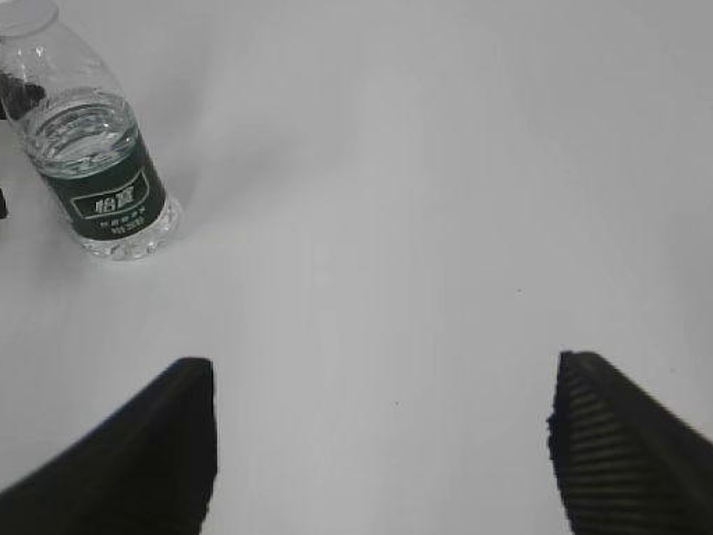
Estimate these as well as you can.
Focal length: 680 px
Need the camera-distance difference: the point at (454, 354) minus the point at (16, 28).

Around 5.7cm.

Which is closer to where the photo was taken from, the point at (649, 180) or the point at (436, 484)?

The point at (436, 484).

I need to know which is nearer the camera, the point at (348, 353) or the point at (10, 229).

The point at (348, 353).

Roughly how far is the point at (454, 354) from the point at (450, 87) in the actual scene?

Around 23.0cm.

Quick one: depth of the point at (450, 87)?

Around 51.5cm.

